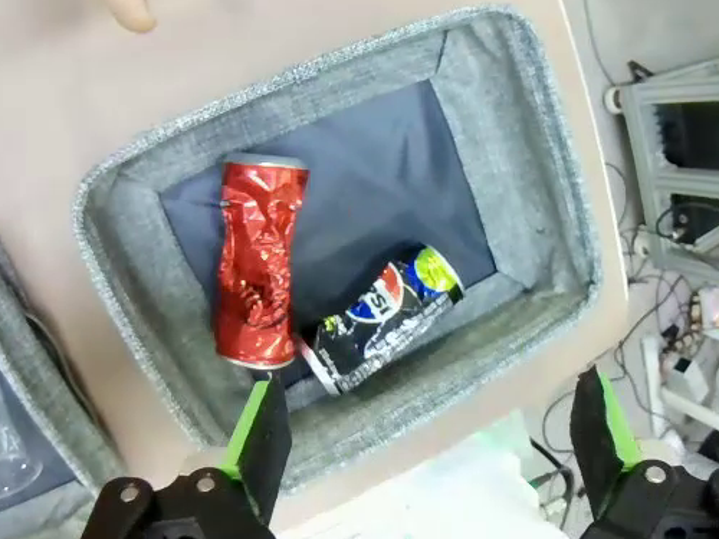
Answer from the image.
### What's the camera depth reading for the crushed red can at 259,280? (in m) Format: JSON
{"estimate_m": 0.299}

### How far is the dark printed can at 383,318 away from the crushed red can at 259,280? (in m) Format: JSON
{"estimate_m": 0.085}

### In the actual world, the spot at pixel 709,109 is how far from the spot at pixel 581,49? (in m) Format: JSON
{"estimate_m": 0.450}

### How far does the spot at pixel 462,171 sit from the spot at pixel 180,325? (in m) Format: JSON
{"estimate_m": 0.227}

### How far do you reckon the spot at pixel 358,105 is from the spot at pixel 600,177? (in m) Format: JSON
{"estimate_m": 0.231}

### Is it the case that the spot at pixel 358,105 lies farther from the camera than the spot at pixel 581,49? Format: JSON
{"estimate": false}

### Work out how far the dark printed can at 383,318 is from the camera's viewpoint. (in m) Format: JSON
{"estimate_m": 0.334}

